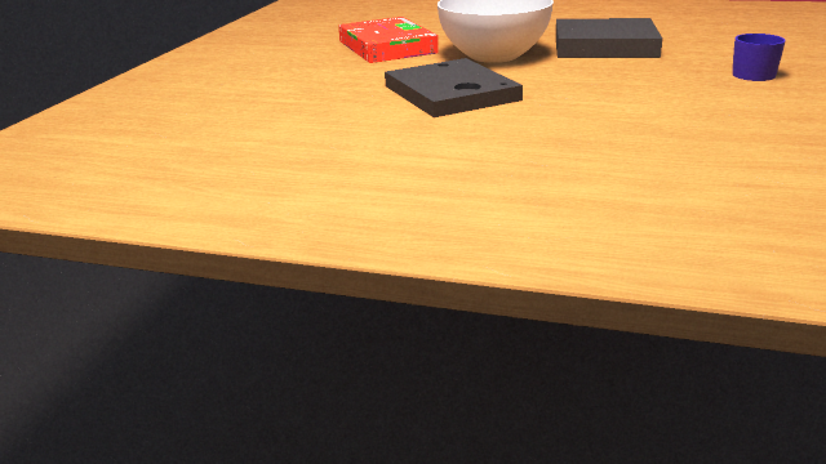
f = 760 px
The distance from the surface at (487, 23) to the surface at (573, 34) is 6.6 in.
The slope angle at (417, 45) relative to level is 90°.
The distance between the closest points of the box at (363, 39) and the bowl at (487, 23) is 0.7 in.
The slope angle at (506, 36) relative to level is 67°.
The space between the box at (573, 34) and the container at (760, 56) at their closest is 4.5 in.
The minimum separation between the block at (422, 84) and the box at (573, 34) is 6.1 in.
